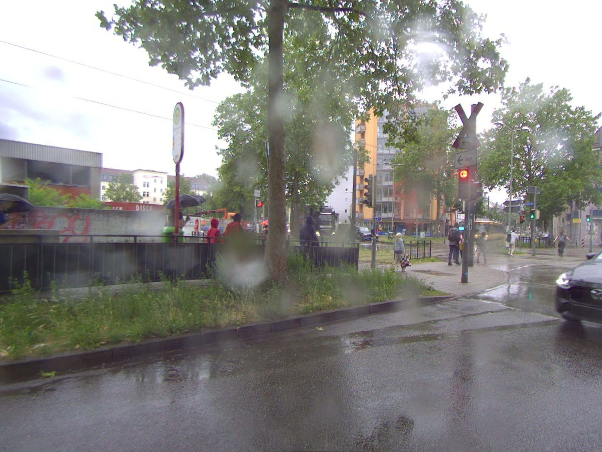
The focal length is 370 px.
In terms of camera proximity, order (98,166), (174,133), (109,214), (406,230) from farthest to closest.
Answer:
(406,230) > (98,166) > (109,214) > (174,133)

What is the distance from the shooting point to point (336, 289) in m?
7.40

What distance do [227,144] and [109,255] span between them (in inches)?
828

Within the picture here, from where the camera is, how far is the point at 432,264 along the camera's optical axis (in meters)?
14.2

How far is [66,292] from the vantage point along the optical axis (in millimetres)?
6177

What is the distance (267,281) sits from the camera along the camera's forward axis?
686 centimetres

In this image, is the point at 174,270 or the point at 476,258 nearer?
the point at 174,270

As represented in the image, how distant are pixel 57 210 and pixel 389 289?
45.8ft

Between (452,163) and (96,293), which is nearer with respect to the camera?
(96,293)

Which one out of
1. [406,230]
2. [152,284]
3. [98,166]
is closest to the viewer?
[152,284]

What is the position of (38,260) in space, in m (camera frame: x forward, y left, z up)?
(6.13, 4.15, -0.52)

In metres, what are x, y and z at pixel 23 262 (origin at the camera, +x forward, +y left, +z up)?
(6.01, 4.29, -0.54)

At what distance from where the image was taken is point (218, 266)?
6.49 meters

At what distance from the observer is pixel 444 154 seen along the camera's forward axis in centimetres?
1062

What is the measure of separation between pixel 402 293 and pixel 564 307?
288 centimetres

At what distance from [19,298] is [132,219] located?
43.7 ft

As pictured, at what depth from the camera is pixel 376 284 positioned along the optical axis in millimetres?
8037

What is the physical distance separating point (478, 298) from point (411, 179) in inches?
2009

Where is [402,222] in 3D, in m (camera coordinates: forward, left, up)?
(67.08, -18.74, 0.70)

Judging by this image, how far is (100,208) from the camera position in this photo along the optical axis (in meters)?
16.8

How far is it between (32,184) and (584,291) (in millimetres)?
19318

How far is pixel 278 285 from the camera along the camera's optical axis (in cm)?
691

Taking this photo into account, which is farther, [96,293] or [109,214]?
[109,214]
